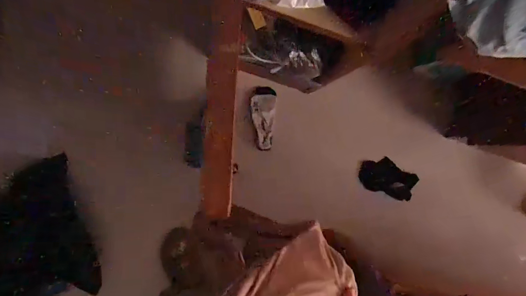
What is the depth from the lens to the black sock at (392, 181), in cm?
102.7
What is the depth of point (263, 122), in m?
0.938
